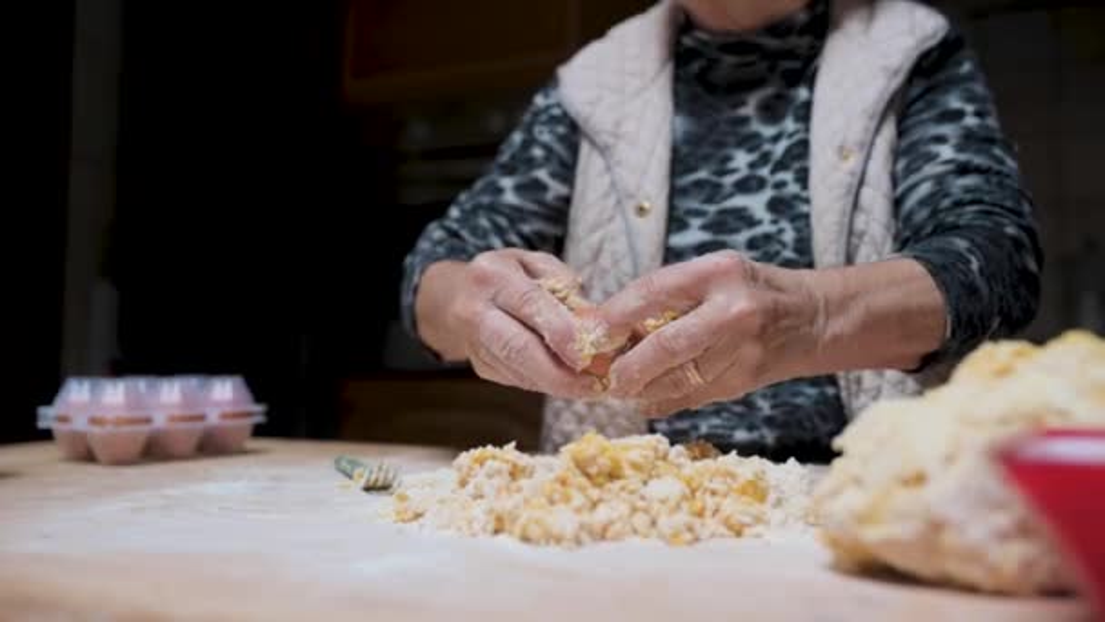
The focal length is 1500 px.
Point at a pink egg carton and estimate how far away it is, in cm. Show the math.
Location: (151, 417)
Edge pixels: (39, 422), (264, 413)
Size in pixels = sqrt((264 - 39)^2 + (422 - 413)^2) = 225 px
Physical size: about 21.3 cm
Distance from the camera = focal length * physical size / size in pixels = 1500 * 21.3 / 225 = 142.0 cm
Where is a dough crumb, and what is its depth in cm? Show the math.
Location: (609, 495)
Edge pixels: (395, 495), (806, 495)
Size in pixels = 806 - 395 = 411 px
Physical size: about 28.6 cm
Distance from the camera = focal length * physical size / size in pixels = 1500 * 28.6 / 411 = 104.4 cm
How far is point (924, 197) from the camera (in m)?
1.376
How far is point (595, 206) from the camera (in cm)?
153.1
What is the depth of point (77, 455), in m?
1.422
